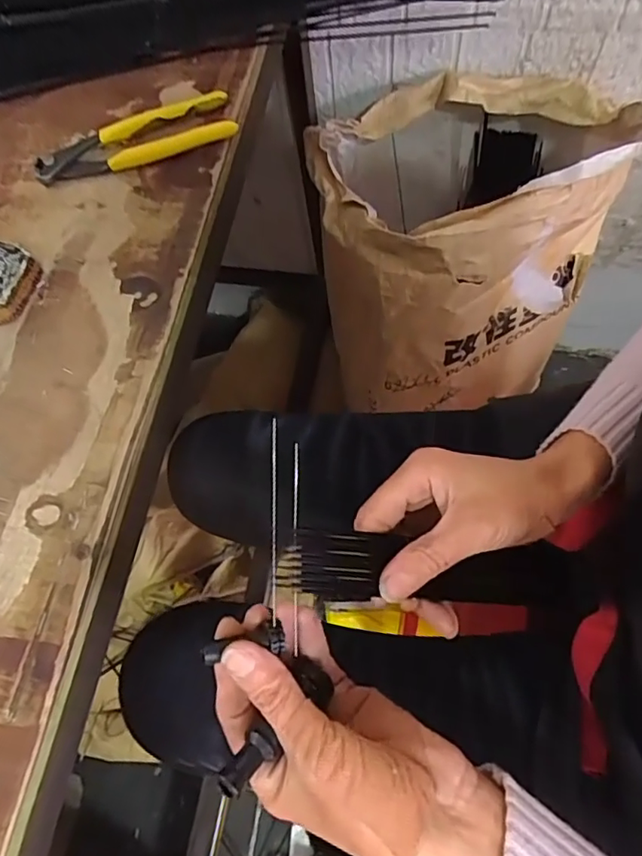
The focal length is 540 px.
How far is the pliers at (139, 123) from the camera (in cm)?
44.7
